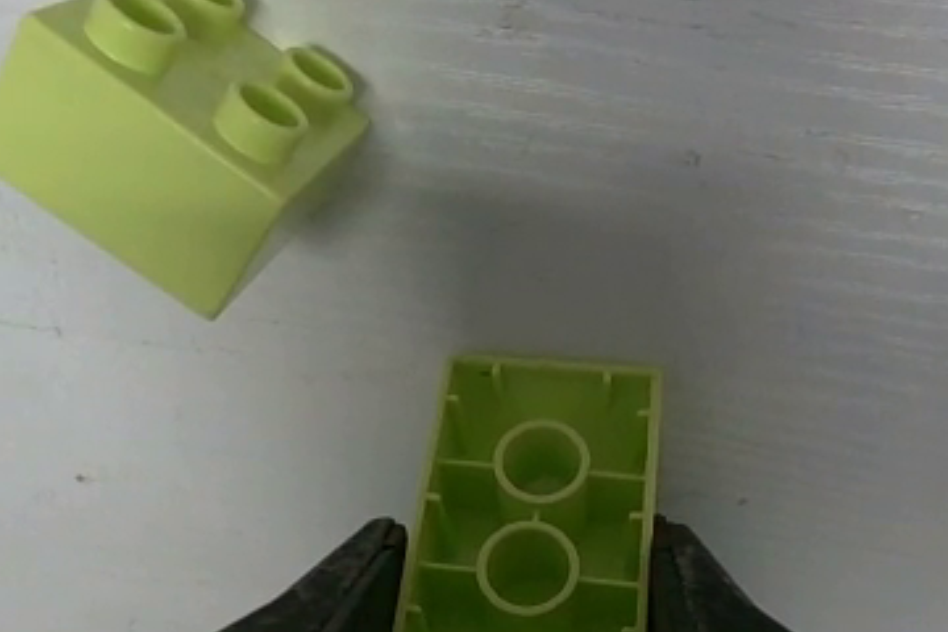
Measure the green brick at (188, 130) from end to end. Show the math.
Physical size ~ 3.2 cm
Endpoints: (29, 16), (293, 205)
Size in pixels = sqrt((293 - 29)**2 + (205 - 16)**2) = 325 px
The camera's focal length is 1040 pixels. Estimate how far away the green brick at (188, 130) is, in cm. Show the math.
Depth = focal length * physical size / size in pixels = 1040 * 3.2 / 325 = 10.2 cm
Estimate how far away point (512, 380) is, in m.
0.148
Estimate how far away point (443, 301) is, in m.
0.150
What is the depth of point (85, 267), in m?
0.155
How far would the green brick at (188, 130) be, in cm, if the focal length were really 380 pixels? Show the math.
Depth = focal length * physical size / size in pixels = 380 * 3.2 / 325 = 3.7 cm
